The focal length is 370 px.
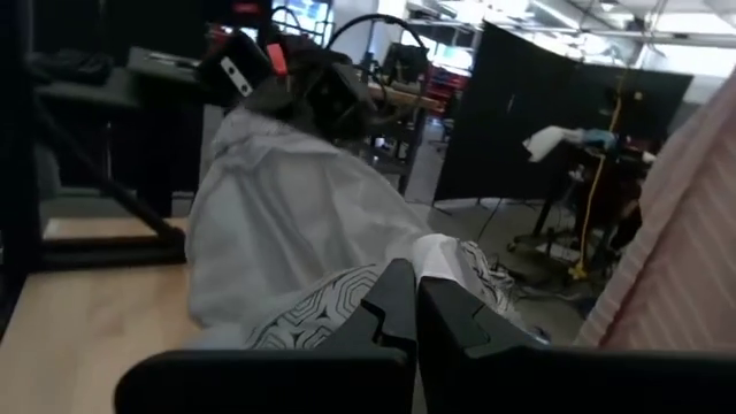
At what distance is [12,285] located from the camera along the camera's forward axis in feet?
1.690

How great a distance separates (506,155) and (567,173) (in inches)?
26.89

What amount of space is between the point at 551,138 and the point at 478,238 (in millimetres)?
926

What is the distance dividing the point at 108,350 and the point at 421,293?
52.7cm

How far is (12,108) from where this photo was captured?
18.04 inches

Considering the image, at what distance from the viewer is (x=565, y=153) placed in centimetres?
273.1

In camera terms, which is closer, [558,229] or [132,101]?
[132,101]

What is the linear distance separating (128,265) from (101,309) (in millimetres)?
114

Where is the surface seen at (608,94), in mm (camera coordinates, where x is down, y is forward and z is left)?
(-739, 2400, -1544)

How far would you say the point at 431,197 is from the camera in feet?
11.753

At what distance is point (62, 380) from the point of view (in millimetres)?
410

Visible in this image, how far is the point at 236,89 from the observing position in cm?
34.2

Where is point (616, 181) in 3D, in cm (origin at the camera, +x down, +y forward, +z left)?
(-18.4, 247.0, -164.1)

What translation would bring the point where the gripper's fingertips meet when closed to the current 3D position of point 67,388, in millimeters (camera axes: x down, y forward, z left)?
(177, 293, 342)

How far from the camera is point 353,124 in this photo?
1.127ft

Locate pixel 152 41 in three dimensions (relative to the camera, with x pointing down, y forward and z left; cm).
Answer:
(-92.0, 203.9, 120.8)

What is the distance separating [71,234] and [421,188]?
10.404 ft

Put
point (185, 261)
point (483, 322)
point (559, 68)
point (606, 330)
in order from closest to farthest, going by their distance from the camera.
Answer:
point (483, 322) → point (185, 261) → point (606, 330) → point (559, 68)

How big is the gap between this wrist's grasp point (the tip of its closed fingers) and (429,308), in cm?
3.1

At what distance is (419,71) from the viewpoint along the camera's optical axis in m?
3.758

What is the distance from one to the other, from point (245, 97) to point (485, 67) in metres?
3.398

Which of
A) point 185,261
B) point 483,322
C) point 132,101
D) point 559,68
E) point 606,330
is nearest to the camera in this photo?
point 483,322

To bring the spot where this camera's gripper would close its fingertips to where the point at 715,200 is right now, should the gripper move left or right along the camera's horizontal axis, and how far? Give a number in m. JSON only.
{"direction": "right", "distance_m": 0.838}

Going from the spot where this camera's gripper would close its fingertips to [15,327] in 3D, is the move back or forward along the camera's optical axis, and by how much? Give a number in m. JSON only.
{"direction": "forward", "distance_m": 0.347}

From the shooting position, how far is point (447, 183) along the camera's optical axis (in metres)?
3.513

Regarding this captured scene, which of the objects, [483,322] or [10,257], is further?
[10,257]

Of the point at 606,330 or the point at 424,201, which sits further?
the point at 424,201
